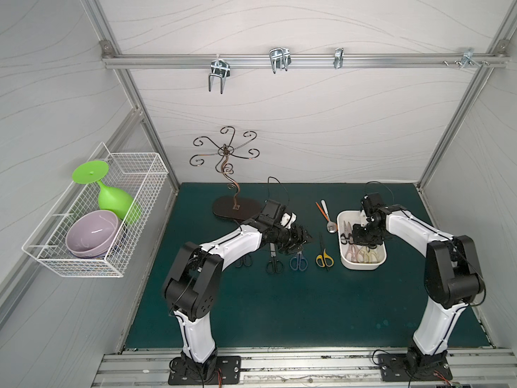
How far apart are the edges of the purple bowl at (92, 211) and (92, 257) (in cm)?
12.1
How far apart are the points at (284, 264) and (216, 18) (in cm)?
81.7
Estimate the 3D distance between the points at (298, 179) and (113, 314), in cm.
85.1
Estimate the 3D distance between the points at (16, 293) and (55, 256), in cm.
9.7
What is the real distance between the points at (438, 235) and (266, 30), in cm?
74.3
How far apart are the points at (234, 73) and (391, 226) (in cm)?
70.5
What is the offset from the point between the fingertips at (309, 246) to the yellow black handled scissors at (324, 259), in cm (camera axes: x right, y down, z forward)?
6.3, 6.2, 8.0
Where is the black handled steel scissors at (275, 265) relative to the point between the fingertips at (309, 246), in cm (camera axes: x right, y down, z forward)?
-12.1, 8.0, 6.3
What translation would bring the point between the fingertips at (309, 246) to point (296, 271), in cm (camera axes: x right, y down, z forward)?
-4.3, 10.3, 6.0
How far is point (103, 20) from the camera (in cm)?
74.3
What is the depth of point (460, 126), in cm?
100.3
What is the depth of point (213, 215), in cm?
111.9
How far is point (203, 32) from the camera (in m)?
0.78
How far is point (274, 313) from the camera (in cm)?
86.5
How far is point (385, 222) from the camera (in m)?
0.71
